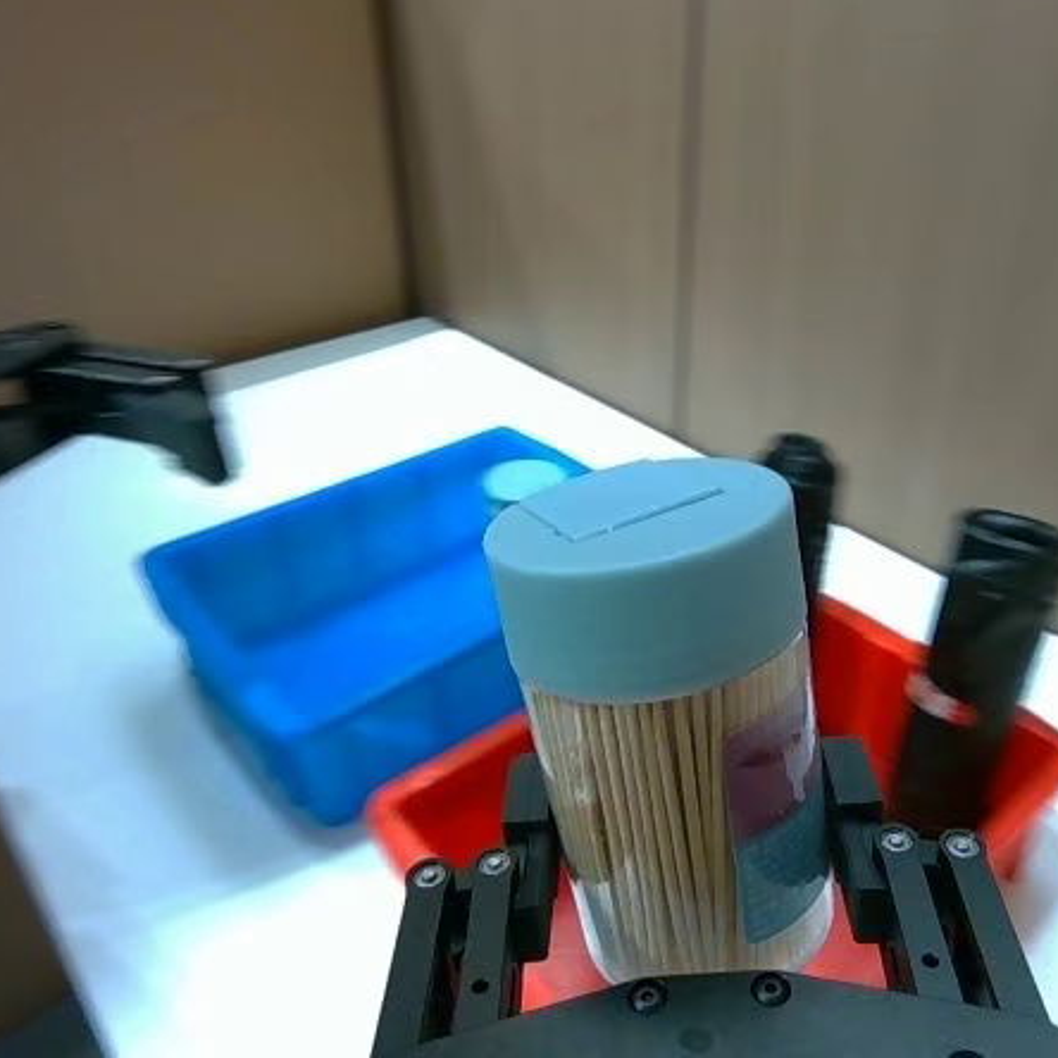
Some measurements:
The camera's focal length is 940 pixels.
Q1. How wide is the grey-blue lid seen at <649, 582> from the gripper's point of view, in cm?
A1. 4.1 cm.

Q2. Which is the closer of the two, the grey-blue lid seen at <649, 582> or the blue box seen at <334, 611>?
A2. The grey-blue lid.

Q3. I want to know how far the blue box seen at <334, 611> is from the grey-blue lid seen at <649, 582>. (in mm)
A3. 480 mm.

